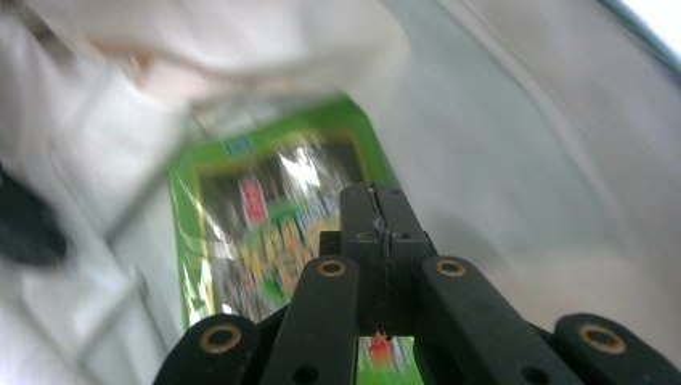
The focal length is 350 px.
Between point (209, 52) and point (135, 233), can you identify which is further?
point (135, 233)

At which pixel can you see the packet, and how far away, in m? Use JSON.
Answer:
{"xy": [265, 233], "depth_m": 0.164}

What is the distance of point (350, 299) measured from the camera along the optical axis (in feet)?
0.207

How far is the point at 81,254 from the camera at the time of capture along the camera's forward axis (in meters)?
0.148

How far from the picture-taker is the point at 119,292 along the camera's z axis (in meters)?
0.149

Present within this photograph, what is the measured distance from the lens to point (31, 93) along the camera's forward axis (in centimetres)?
16.3

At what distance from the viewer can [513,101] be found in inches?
8.56

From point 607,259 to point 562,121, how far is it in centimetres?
8.5

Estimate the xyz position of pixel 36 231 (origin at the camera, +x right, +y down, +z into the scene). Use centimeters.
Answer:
(-12.0, 1.6, 13.7)

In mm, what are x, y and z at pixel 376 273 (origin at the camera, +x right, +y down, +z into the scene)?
(8, 19, 80)

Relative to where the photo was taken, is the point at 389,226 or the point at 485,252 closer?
the point at 389,226

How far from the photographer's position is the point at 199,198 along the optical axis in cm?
16.7

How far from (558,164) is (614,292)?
0.242ft

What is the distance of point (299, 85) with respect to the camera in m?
0.165

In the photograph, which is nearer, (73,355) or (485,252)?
(73,355)

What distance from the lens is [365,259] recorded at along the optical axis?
8.0 centimetres

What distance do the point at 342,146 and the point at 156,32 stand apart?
0.098 m

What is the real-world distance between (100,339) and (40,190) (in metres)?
0.067
